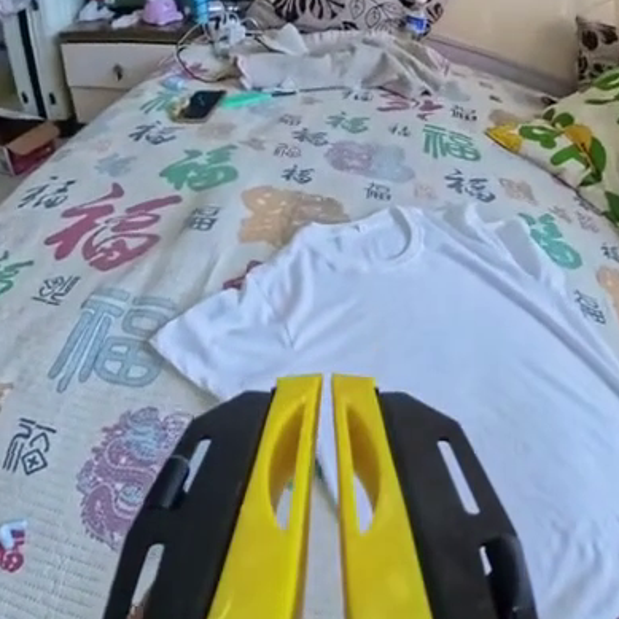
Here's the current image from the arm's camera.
**For the log: distance between pixel (156, 290) and pixel (194, 175) in mm? Use a full sentence.**
A straight line from pixel (156, 290) to pixel (194, 175) would be 319 mm long.

**Who is nearer to the camera, pixel (207, 538) or pixel (559, 253)? Use a full sentence.**
Of pixel (207, 538) and pixel (559, 253), the lower depth value goes to pixel (207, 538).

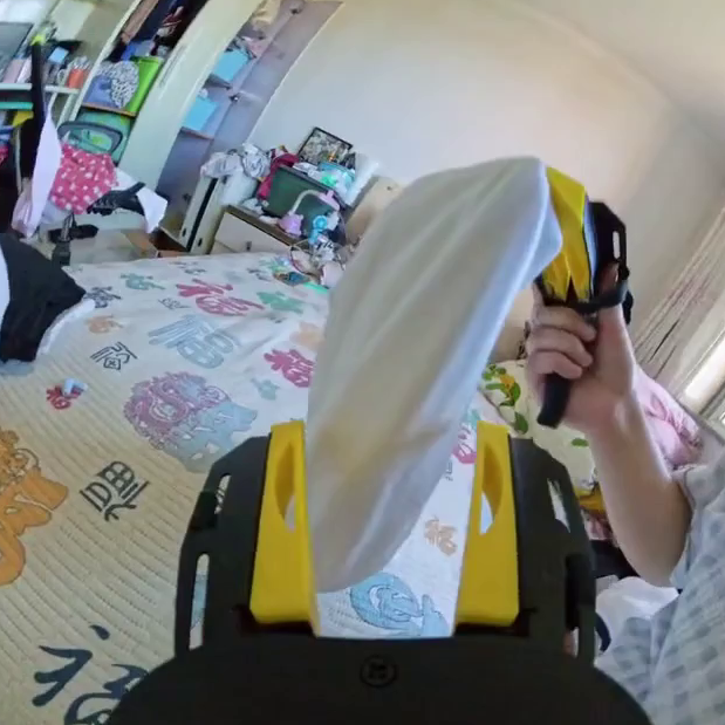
**For the log: distance between pixel (295, 327) and pixel (251, 332) in mm? Use a full sentence.**
A straight line from pixel (295, 327) to pixel (251, 332) would be 173 mm long.

**Who is nearer to the camera, pixel (259, 206) or pixel (295, 327)? Use a full sentence.**
Of pixel (259, 206) and pixel (295, 327), the lower depth value goes to pixel (295, 327).

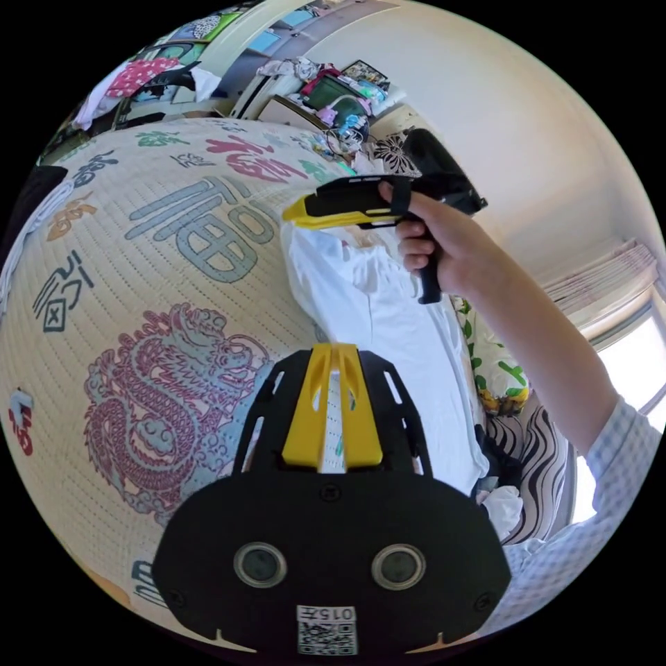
**For the log: distance between pixel (432, 422) and pixel (385, 343) in mm? Use a full sentence.**
A straight line from pixel (432, 422) to pixel (385, 343) would be 187 mm long.

**Who is nearer to the camera, pixel (385, 343) or pixel (432, 291)? Use a full sentence.**
Of pixel (385, 343) and pixel (432, 291), the lower depth value goes to pixel (432, 291).

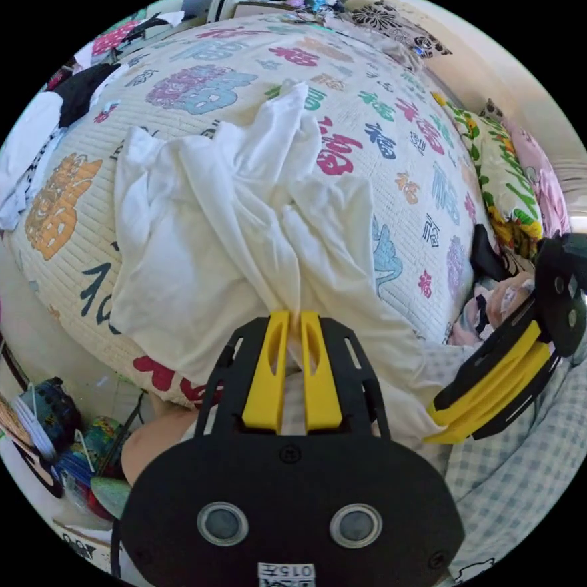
**For the log: distance between pixel (451, 245) and pixel (258, 155) in mm? Use a full sentence.**
A straight line from pixel (451, 245) to pixel (258, 155) would be 457 mm long.

**Who is nearer to the camera, pixel (451, 245) or pixel (258, 155)? Use a full sentence.**
Of pixel (451, 245) and pixel (258, 155), the lower depth value goes to pixel (258, 155).

